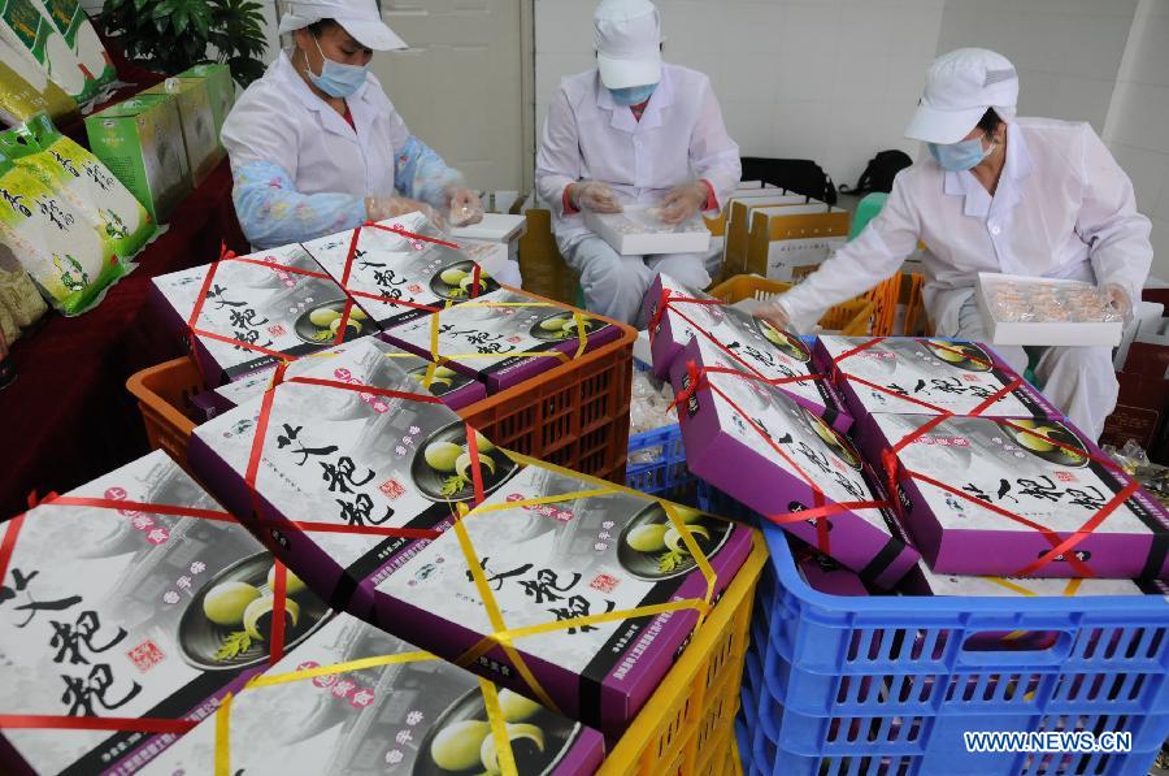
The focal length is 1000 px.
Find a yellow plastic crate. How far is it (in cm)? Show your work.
Location: (770, 289)
Edges: (715, 286), (872, 323)
Span in the image = sqrt((872 - 715)**2 + (323 - 286)**2) = 161 px
Actual span ~ 41.8 cm
Depth = focal length * actual span / span in the image = 1000 * 41.8 / 161 = 259.6 cm
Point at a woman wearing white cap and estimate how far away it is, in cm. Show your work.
Location: (996, 224)
Edges: (907, 134), (1117, 388)
Span in the image = sqrt((1117 - 907)**2 + (388 - 134)**2) = 330 px
Actual span ~ 68.0 cm
Depth = focal length * actual span / span in the image = 1000 * 68.0 / 330 = 206.1 cm
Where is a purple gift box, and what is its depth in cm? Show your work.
Location: (565, 586)
Edges: (378, 599), (729, 581)
Span in the image = sqrt((729 - 378)**2 + (599 - 581)**2) = 351 px
Actual span ~ 34.4 cm
Depth = focal length * actual span / span in the image = 1000 * 34.4 / 351 = 98.0 cm
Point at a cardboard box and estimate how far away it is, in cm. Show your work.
Location: (376, 720)
Edges: (165, 751), (602, 740)
Span in the image = sqrt((602 - 165)**2 + (751 - 740)**2) = 437 px
Actual span ~ 37.1 cm
Depth = focal length * actual span / span in the image = 1000 * 37.1 / 437 = 84.9 cm
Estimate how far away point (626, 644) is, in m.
0.917
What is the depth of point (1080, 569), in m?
1.088
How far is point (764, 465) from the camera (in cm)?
107.3
